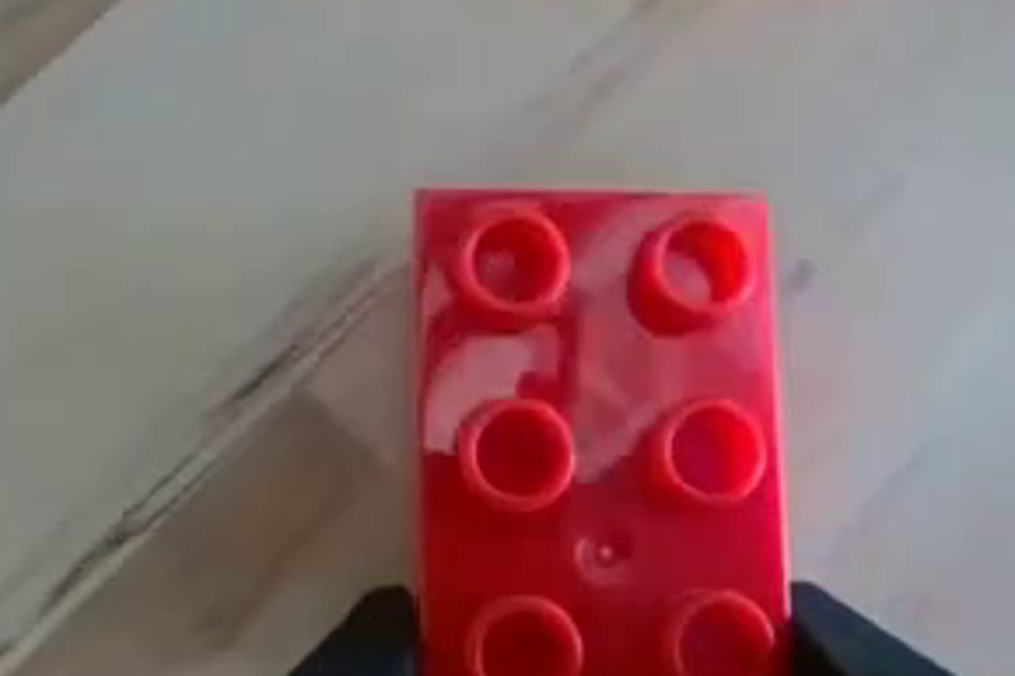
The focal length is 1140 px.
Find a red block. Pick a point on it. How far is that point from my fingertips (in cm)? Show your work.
Where the fingertips would meet: at (589, 641), depth ≈ 10.9 cm
Red block: at (603, 492), depth ≈ 9.1 cm
Ahead = object depth − fingertip depth = 9.1 − 10.9 = -1.8 cm
Right of the fingertips ≈ -0.1 cm
Down from the fingertips ≈ -1.5 cm
Straight-line distance = √(ahead² + right² + down²) = √((-1.8)² + (-0.1)² + (-1.5)²) = 2.3 cm
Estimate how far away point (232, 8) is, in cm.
11.8
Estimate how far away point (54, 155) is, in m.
0.115
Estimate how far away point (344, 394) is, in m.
0.114
